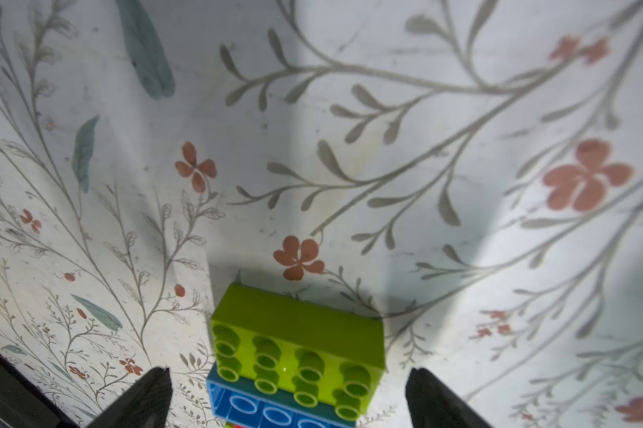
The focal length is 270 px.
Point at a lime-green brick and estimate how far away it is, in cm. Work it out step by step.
Pixel: (307, 349)
Edge pixels: (212, 332), (381, 374)
Size in the image = sqrt((381 - 212)^2 + (374 - 332)^2) = 174 px
Actual size: about 6.3 cm
Depth = focal length * actual size / size in the image = 270 * 6.3 / 174 = 9.8 cm
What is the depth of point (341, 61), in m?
0.064
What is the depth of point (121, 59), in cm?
7.8
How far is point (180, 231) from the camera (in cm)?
10.7
